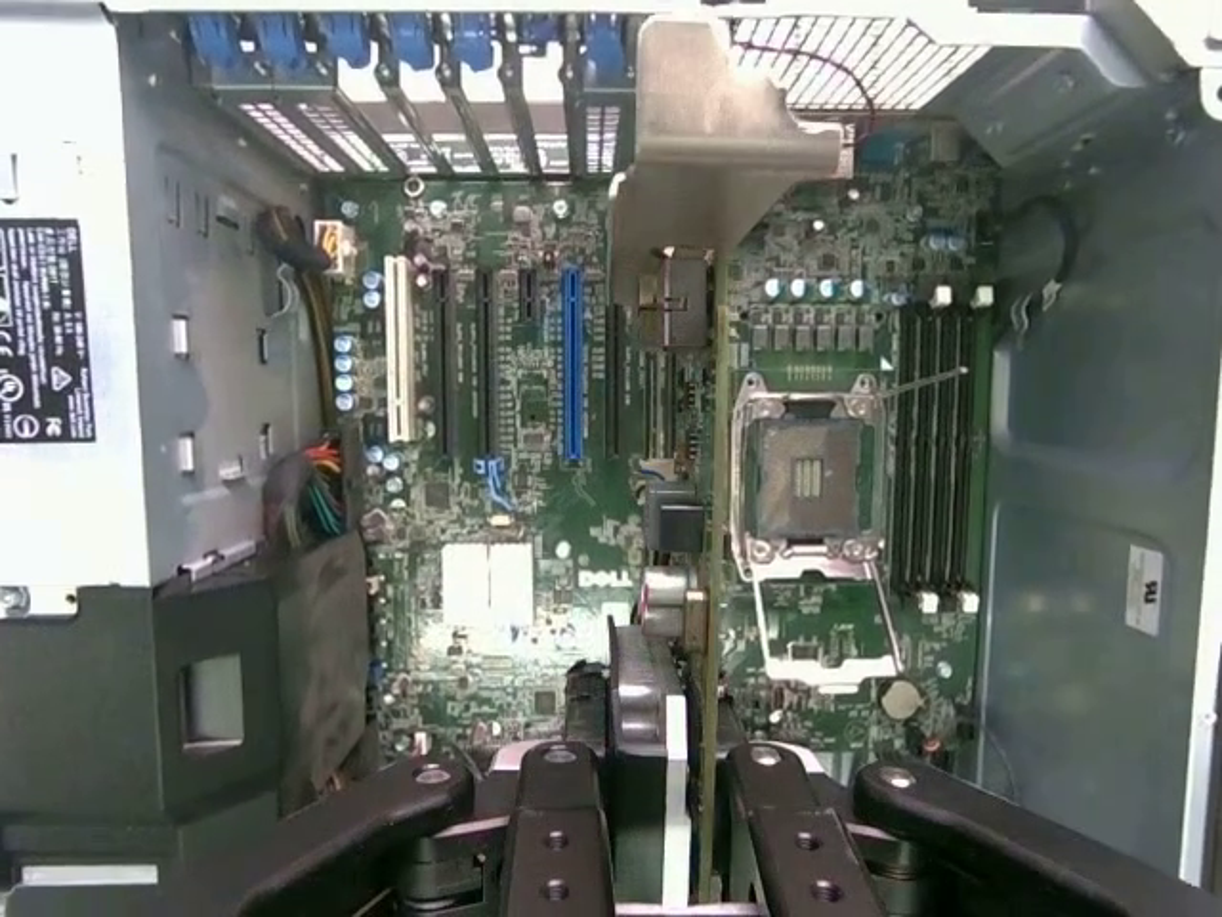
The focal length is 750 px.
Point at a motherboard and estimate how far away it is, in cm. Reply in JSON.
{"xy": [520, 405], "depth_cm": 36.6}
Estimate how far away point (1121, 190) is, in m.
0.272
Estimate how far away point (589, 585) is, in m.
0.374
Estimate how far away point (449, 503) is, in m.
0.369
